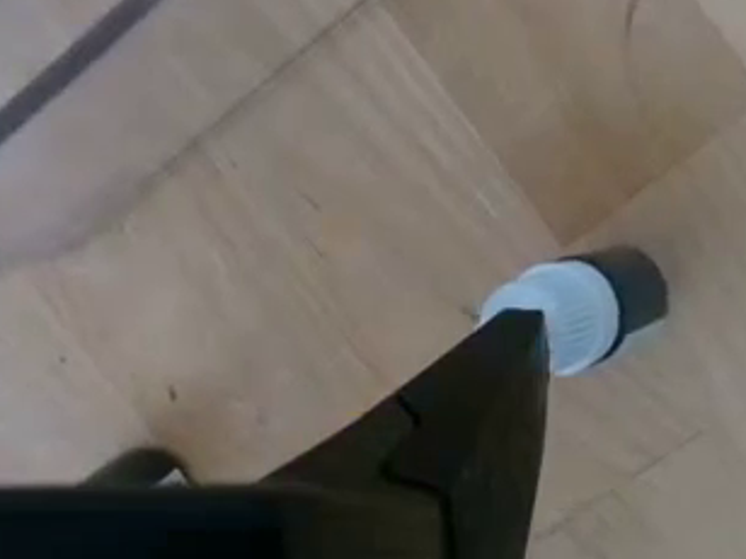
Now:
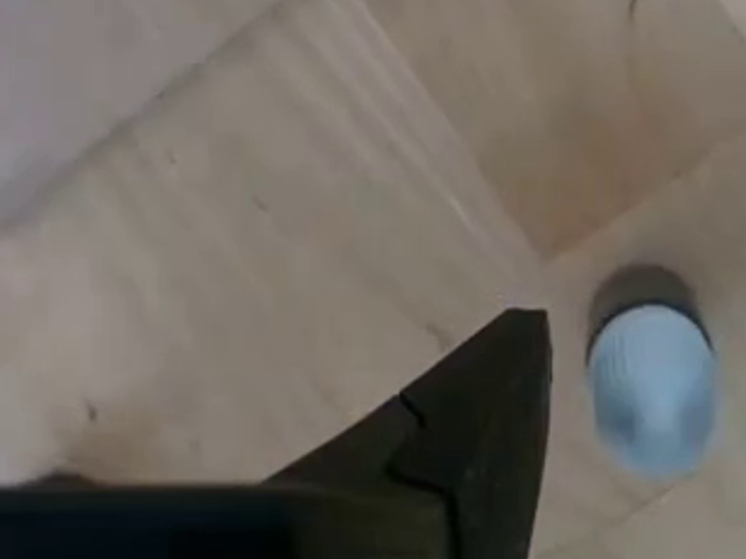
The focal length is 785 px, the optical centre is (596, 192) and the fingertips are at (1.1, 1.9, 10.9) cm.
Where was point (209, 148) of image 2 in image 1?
[267, 155]
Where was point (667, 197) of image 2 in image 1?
[668, 184]
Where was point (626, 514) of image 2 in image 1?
[641, 469]
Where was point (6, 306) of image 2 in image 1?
[97, 300]
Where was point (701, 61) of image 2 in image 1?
[692, 64]
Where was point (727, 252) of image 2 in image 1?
[724, 232]
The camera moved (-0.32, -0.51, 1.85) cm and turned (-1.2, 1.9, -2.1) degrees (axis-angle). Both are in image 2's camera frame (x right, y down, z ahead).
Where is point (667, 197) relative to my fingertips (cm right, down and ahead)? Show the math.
In image 1: (668, 184)
Lens distortion: small
Corrected for the turn = (668, 184) rotated by (1.2, -1.9, 2.1) degrees = (642, 170)
Shift in y = 170 − 197 = -27 px
Pixels from centre = 170 − 192 = -22 px
Depth = (focal length × move down − pixels from centre × move ahead) ÷ shift = (785 × (-0.51) − (-22) × 1.85) ÷ (-27) = (-400.35 − (-40.7)) ÷ (-27) = -359.65 ÷ (-27) = 13.3 cm
Right of the camera = (x − centre x) × depth ÷ focal length = (667 − 596) × 13.3 ÷ 785 = 1.2 cm
Down from the camera = (y − centre y) × depth ÷ focal length = (197 − 192) × 13.3 ÷ 785 = 0.1 cm
Offset = (right, down, depth) − fingertips = (1.2, 0.1, 13.3) − (1.1, 1.9, 10.9) = (0.1, -1.8, 2.4) cm
Between the fingers? no
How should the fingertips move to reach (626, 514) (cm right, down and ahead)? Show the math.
In image 1: (641, 469)
Lens distortion: small
Corrected for the turn = (641, 469) rotated by (1.2, -1.9, 2.1) degrees = (605, 451)
Shift in y = 451 − 514 = -63 px
Pixels from centre = 451 − 192 = 259 px
Depth = (focal length × move down − pixels from centre × move ahead) ÷ shift = (785 × (-0.51) − 259 × 1.85) ÷ (-63) = (-400.35 − 479.15) ÷ (-63) = -879.5 ÷ (-63) = 14.0 cm
Right of the camera = (x − centre x) × depth ÷ focal length = (626 − 596) × 14.0 ÷ 785 = 0.5 cm
Down from the camera = (y − centre y) × depth ÷ focal length = (514 − 192) × 14.0 ÷ 785 = 5.7 cm
Offset = (right, down, depth) − fingertips = (0.5, 5.7, 14.0) − (1.1, 1.9, 10.9) = (-0.6, 3.8, 3.1) cm
Between the fingers? no
